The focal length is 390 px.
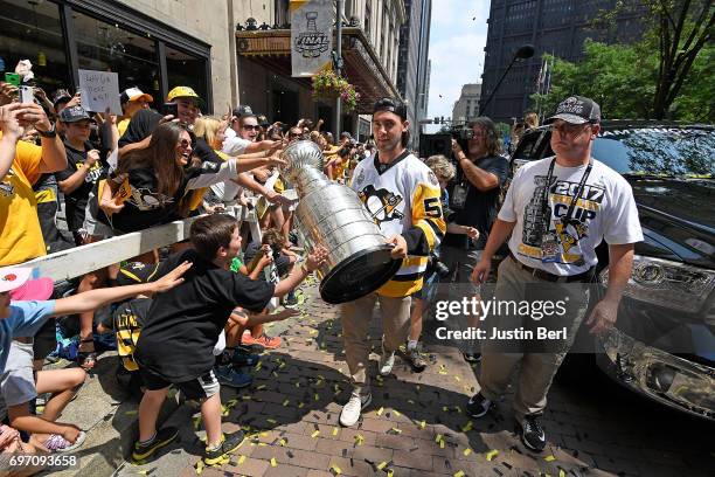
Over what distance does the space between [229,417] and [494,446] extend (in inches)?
72.7

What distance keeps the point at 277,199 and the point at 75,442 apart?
2203 mm

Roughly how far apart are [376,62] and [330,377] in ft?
57.1

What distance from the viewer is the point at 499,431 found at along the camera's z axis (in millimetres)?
2750

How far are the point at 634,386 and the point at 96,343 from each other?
3811mm

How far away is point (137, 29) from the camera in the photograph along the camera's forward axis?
815cm

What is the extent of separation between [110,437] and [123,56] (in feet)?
29.2

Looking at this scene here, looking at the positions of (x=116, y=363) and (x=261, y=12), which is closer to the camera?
(x=116, y=363)

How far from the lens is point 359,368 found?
282cm

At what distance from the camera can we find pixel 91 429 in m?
2.31

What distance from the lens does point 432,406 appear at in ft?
9.86

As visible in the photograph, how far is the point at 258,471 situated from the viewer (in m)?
2.31

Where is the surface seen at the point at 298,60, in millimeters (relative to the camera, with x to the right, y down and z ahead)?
(-1563, -4719, 10250)

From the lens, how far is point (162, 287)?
6.54ft

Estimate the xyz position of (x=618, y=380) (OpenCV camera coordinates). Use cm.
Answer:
(166, 90, 246)

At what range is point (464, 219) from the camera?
12.8 ft

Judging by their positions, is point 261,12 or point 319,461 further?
point 261,12

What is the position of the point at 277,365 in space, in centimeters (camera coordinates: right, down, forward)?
(-71, 112, 341)

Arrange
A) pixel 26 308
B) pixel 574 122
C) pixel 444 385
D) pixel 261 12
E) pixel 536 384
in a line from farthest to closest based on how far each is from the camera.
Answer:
pixel 261 12, pixel 444 385, pixel 536 384, pixel 574 122, pixel 26 308

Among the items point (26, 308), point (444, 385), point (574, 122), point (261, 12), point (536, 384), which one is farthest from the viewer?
point (261, 12)

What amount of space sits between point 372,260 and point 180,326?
116cm

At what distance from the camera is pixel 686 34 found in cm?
1041

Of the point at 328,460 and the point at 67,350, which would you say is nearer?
the point at 328,460
